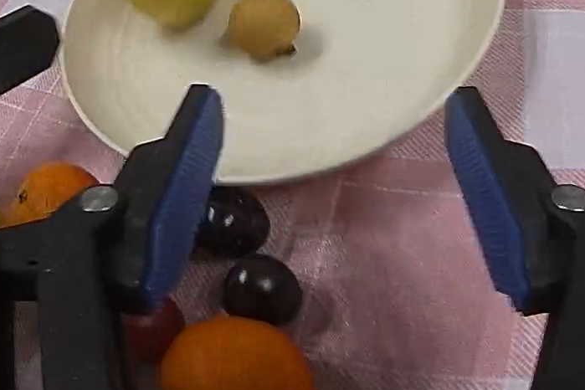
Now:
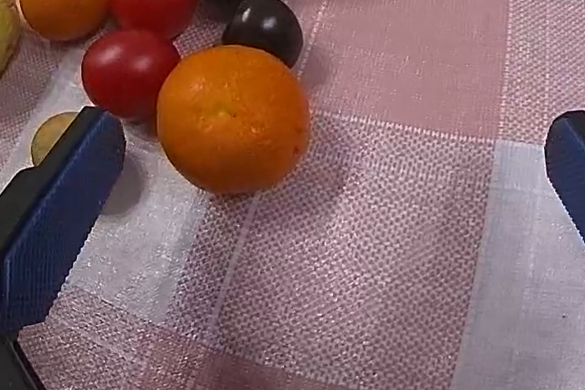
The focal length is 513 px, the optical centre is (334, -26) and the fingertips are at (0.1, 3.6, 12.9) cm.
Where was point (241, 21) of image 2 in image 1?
[238, 281]
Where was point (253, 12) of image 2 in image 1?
[249, 273]
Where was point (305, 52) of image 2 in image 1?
[309, 294]
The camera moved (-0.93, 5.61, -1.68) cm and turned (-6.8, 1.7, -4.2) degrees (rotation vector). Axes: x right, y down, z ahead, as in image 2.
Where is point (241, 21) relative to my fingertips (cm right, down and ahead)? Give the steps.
Match in image 1: (238, 281)
Lens distortion: too large to triangulate
Depth by eye ≈ 14.7 cm
Right of the camera = (x − centre x) × depth / focal length = (241 − 334) × 14.7 / 513 = -2.7 cm
Down from the camera = (y − centre y) × depth / focal length = (21 − (-26)) × 14.7 / 513 = 1.3 cm
From the fingertips = (right, down, depth) − fingertips = (-2.7, 1.3, 14.7) − (0.1, 3.6, 12.9) = (-2.8, -2.3, 1.8) cm
Would the fingertips close on that exact spot? no
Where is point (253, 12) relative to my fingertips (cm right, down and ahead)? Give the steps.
Match in image 1: (249, 273)
Lens distortion: too large to triangulate
Depth by eye ≈ 14.8 cm
Right of the camera = (x − centre x) × depth / focal length = (253 − 334) × 14.8 / 513 = -2.3 cm
Down from the camera = (y − centre y) × depth / focal length = (12 − (-26)) × 14.8 / 513 = 1.1 cm
From the fingertips = (right, down, depth) − fingertips = (-2.3, 1.1, 14.8) − (0.1, 3.6, 12.9) = (-2.4, -2.5, 1.9) cm
Would the fingertips close on that exact spot? no
